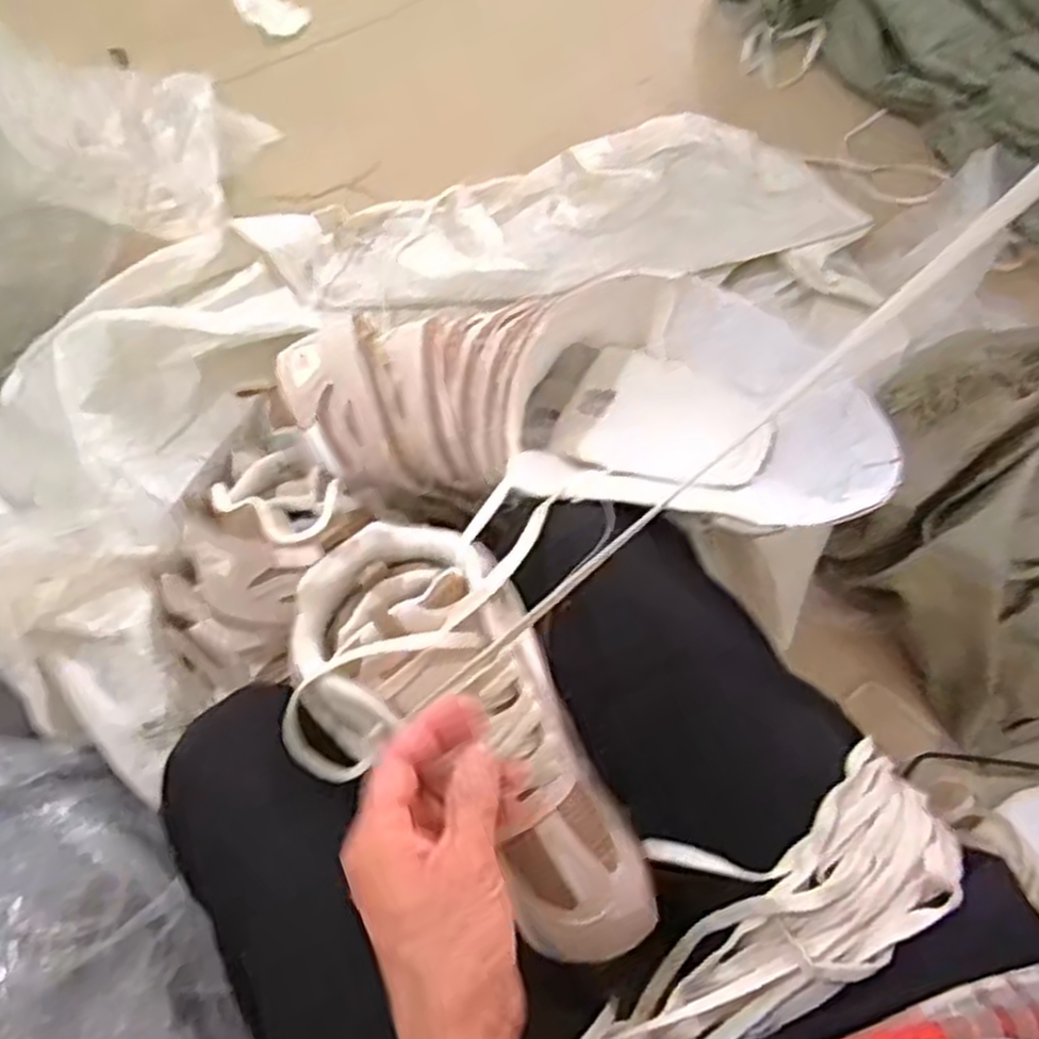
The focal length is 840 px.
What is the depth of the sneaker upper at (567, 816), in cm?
42.3
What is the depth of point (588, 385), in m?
0.494
